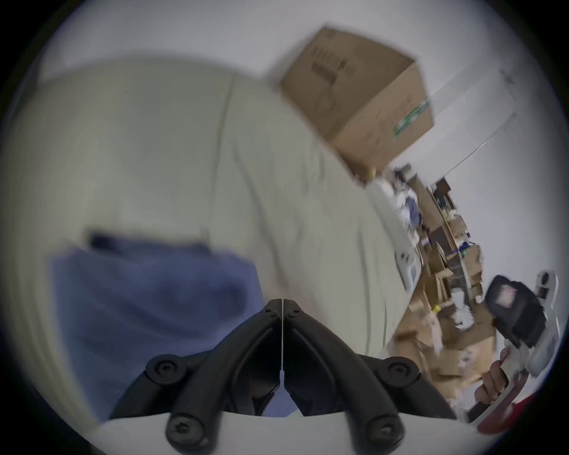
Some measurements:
Of pixel x=164, y=262 and pixel x=404, y=216, the one nearer the lens is pixel x=164, y=262.
distance from pixel x=164, y=262 to pixel x=142, y=288 is roughly 3 centimetres
Going straight from pixel x=421, y=161 to pixel x=177, y=256 covers 294 centimetres.
The photo places pixel x=289, y=180 at a depth of 31 centimetres.
The scene depth at pixel x=177, y=256 is 13 centimetres.
